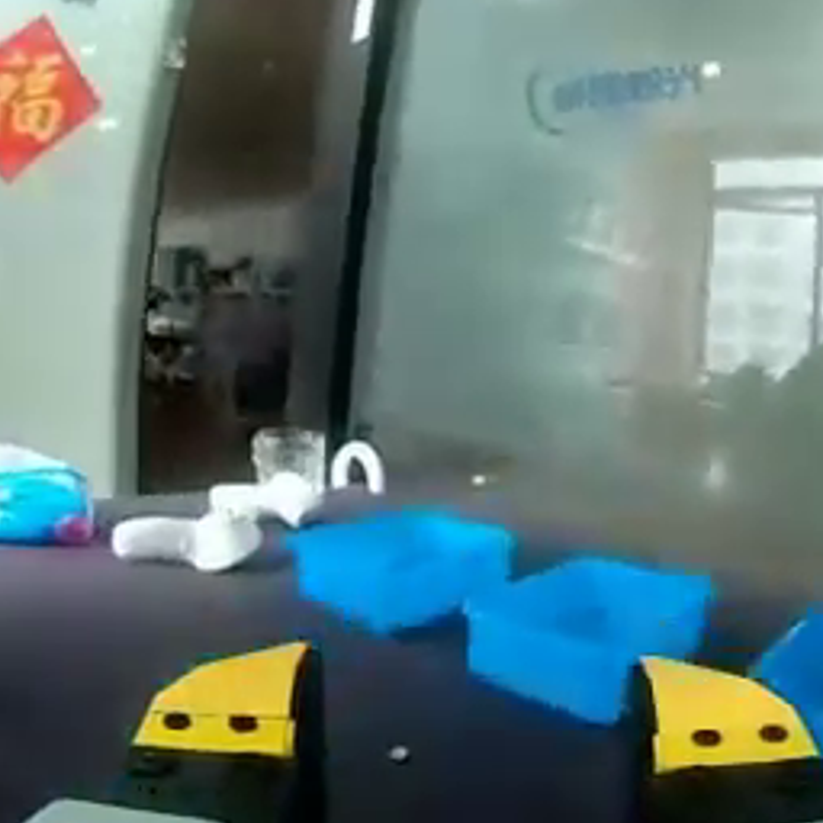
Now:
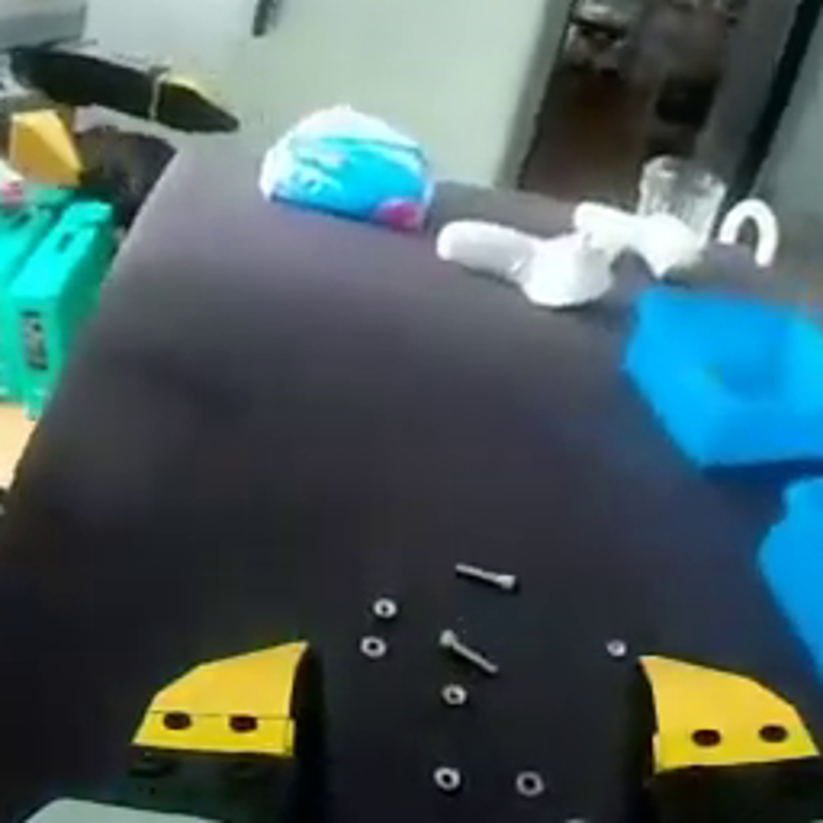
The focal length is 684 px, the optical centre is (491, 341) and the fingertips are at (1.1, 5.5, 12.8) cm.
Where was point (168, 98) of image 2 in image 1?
out of view
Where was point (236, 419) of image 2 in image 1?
[25, 718]
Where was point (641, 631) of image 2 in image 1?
[411, 739]
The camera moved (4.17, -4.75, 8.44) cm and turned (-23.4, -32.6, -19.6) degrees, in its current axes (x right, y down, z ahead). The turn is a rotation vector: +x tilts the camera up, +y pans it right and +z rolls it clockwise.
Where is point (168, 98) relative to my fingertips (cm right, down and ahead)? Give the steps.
Match in image 1: out of view, so can't triangulate
Estimated depth ≈ 26.2 cm
Right of the camera ≈ -14.2 cm
Down from the camera ≈ -10.7 cm
From the fingertips = (right, down, depth) − fingertips = (-14.2, -10.7, 26.2) − (1.1, 5.5, 12.8) = (-15.3, -16.2, 13.4) cm
Is that point where the fingertips would close? no
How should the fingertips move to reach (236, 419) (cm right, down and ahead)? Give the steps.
Match in image 1: (25, 718)
Lens distortion: too large to triangulate
Estimated depth ≈ 32.2 cm
Right of the camera ≈ -12.7 cm
Down from the camera ≈ 3.9 cm
From the fingertips = (right, down, depth) − fingertips = (-12.7, 3.9, 32.2) − (1.1, 5.5, 12.8) = (-13.8, -1.6, 19.4) cm
Is that point where the fingertips would close? no
